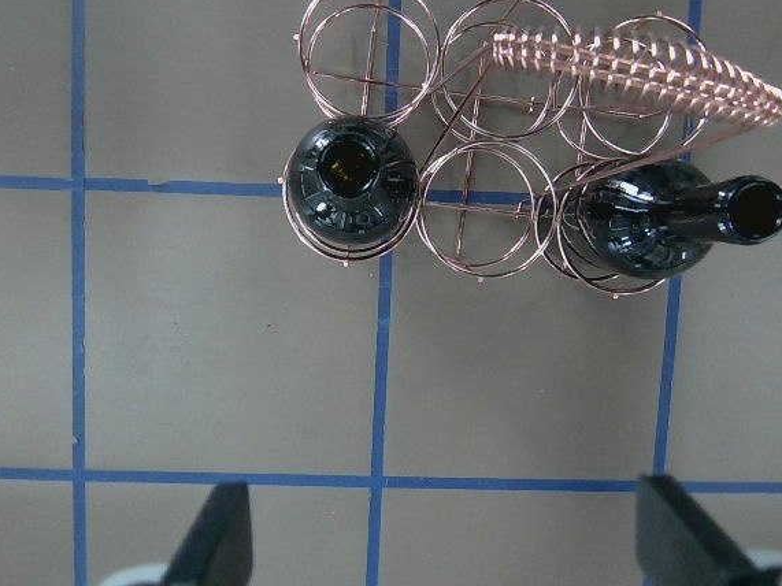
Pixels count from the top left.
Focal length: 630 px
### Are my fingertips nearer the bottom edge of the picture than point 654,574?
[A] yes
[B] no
[B]

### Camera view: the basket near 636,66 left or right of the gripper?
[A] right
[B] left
[A]

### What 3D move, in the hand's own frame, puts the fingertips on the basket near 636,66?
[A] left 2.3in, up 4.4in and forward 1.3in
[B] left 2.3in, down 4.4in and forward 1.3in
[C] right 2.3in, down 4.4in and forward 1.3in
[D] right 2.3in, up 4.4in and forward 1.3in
[D]

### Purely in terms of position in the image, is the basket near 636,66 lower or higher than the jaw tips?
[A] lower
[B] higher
[B]

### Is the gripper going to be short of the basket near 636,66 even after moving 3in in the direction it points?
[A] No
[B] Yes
[A]

